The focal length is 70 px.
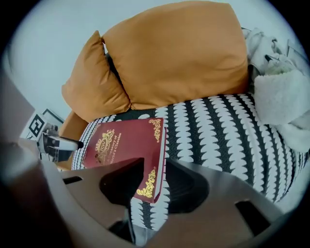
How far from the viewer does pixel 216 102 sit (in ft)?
0.633

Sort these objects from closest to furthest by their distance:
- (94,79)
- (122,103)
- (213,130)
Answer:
(213,130) < (94,79) < (122,103)

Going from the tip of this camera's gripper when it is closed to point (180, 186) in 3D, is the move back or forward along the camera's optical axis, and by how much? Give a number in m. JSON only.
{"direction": "back", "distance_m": 0.039}

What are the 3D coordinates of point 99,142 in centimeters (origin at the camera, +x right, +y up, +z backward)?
(-17.4, -6.1, -19.3)

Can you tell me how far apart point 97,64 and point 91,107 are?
0.216m

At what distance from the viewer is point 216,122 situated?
166mm

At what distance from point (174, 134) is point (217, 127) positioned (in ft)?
0.390

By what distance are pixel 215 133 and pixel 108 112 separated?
440mm

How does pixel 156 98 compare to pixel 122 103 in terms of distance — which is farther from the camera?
pixel 122 103

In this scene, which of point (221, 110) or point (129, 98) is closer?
point (221, 110)

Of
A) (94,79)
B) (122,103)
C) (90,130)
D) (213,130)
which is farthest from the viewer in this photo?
(90,130)

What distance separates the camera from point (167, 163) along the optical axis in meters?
0.094

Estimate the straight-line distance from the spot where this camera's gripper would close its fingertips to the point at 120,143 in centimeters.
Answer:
10.0

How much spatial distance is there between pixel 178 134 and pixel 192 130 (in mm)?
39

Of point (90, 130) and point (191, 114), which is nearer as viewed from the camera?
point (191, 114)

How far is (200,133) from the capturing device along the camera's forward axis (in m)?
0.169

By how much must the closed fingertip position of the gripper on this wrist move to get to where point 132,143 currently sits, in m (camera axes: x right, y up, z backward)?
(-0.044, 0.008, -0.051)

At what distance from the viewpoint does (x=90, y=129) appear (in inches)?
14.34

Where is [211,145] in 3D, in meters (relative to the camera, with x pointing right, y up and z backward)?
(0.131, -0.053, -0.144)

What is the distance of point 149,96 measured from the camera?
239 millimetres

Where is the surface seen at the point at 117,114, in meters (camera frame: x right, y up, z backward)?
(-0.194, 0.046, -0.345)

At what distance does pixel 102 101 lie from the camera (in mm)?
275

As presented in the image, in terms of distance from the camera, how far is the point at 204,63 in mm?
142

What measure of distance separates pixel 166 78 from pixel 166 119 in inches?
4.93

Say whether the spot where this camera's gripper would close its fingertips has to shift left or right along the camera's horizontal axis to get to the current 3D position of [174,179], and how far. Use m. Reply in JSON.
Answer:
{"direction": "right", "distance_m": 0.031}

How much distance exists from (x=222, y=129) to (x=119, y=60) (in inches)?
14.12

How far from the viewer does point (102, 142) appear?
190mm
